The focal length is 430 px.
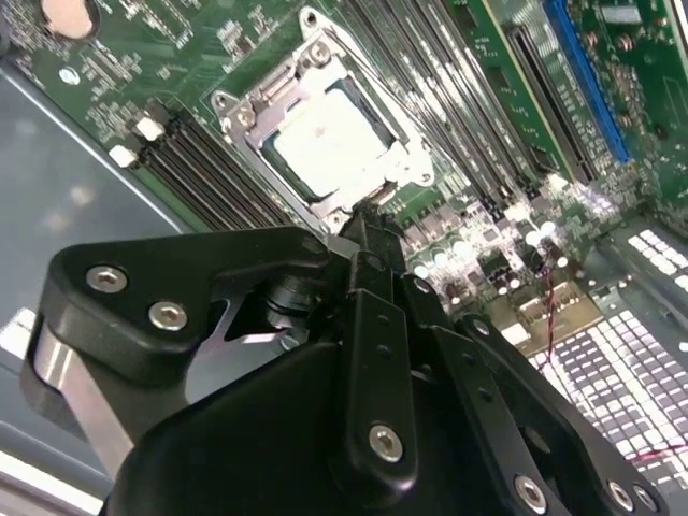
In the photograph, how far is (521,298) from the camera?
0.845ft

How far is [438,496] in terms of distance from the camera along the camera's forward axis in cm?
6.5

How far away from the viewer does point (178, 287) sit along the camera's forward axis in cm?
7.7

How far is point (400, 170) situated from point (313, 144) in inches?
1.85

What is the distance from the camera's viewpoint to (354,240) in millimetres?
145

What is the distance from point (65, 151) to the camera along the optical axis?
194 millimetres

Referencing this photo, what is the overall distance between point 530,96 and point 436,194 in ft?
0.232

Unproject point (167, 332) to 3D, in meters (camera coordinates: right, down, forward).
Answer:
(-0.028, 0.012, 0.067)

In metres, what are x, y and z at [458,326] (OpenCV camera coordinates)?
(0.031, 0.019, 0.115)

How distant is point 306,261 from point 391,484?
58mm

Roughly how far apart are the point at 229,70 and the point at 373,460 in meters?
0.187

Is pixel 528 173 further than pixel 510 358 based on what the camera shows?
Yes

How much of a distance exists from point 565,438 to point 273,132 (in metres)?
0.172

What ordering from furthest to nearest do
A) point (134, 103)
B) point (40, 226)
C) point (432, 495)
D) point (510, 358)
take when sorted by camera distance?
1. point (134, 103)
2. point (40, 226)
3. point (510, 358)
4. point (432, 495)

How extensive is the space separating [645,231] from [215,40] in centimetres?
24.0

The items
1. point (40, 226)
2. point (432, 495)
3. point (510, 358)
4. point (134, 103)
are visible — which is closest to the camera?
point (432, 495)

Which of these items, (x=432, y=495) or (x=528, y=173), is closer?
(x=432, y=495)

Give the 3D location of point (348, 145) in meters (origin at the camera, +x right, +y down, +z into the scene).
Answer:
(0.003, -0.054, 0.207)

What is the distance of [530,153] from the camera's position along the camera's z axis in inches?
8.45

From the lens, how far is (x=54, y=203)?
176 mm

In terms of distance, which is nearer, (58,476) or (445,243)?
(58,476)

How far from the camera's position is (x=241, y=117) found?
20.2 cm

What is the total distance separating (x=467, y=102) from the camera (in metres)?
0.203
